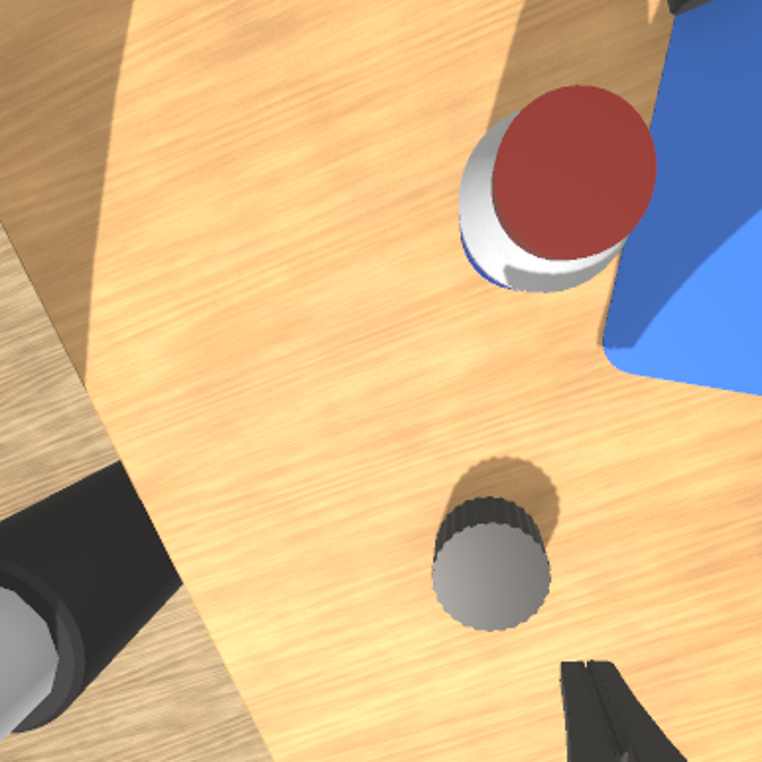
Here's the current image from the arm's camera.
lateral and vertical fingertip move to the bottle near (556, 190) - 1 cm left, 11 cm up
left or right from the gripper to the cap near (491, 566) - left
nearer jaws the surface at (186, 28) vs the surface at (666, 282) - the surface at (666, 282)
fingertips to the cap near (491, 566) along approach axis - 9 cm
